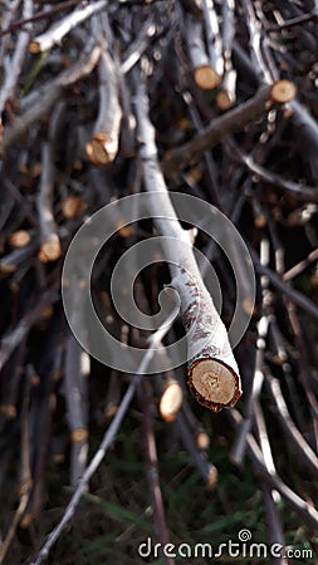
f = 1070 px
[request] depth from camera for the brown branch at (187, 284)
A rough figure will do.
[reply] Its depth is about 66 centimetres.
